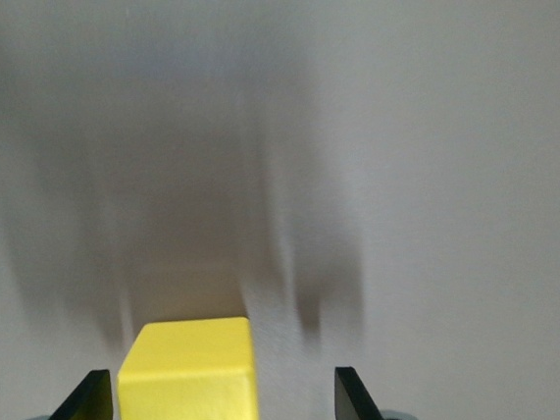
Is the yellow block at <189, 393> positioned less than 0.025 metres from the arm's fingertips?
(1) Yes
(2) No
(2) No
